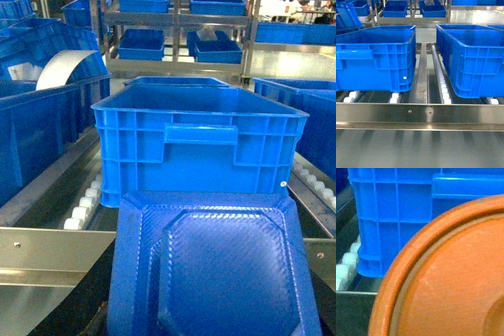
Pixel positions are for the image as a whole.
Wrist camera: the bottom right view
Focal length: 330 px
Input: 16cm: is the spot at (460, 315) farther than that from the camera?
Output: Nope.
Input: How far does the camera sit from the spot at (374, 197)? Answer in cm.
Output: Approximately 40.4cm.
Input: does the spot at (482, 177) exceed 90cm in distance from the camera
Output: Nope.
Input: need distance the spot at (374, 197) to the spot at (482, 177)
Answer in cm.
Output: Approximately 13.3cm.
Input: which is nearer, the spot at (391, 176) or the spot at (400, 329)
Output: The spot at (400, 329).
Input: Need depth of the spot at (375, 178) from the camera. Answer in cm.
Output: Approximately 39.0cm.
Input: What's the 3D distance the spot at (375, 178) to the spot at (391, 176)? Answer in cm.
Output: Approximately 1.9cm.
Input: If I drew a straight line from the spot at (444, 324) to the spot at (400, 329), how long would it be? Answer in cm.
Output: Approximately 1.1cm.
